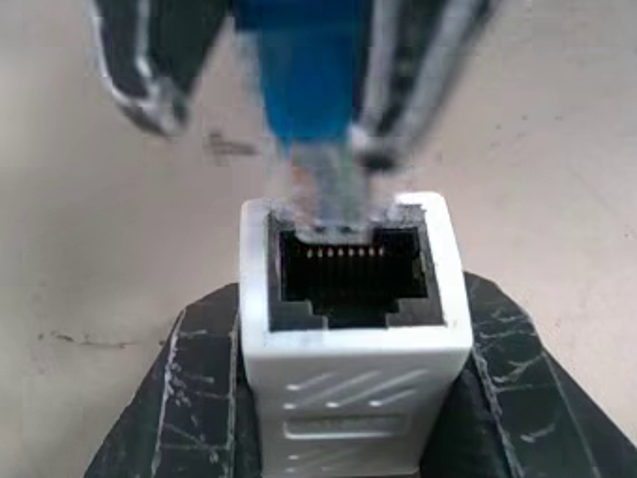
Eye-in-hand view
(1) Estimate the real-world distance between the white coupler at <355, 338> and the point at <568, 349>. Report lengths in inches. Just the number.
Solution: 1.6
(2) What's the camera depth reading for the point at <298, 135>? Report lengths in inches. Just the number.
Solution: 2.4
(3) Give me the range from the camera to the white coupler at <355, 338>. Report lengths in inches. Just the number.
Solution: 2.7
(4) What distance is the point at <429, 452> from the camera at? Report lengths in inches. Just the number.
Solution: 3.2
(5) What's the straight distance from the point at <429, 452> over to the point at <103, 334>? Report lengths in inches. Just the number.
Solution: 1.8
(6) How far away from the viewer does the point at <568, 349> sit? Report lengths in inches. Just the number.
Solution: 3.9
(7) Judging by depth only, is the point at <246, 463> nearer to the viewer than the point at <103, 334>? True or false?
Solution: true
